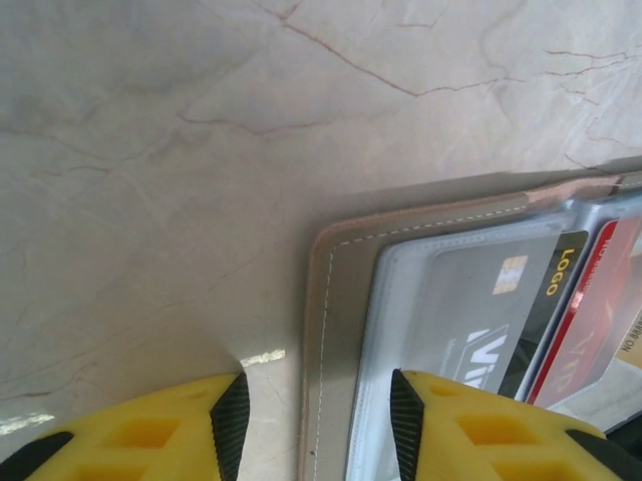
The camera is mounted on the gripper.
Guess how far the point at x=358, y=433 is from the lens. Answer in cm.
10.9 cm.
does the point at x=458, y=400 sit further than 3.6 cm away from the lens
Yep.
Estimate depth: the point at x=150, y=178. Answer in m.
0.062 m or so.
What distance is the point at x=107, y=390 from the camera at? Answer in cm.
The camera is 7.6 cm from the point at x=107, y=390.
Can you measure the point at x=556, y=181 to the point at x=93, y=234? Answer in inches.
That's roughly 4.5 in.
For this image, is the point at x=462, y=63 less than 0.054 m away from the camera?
Nope.
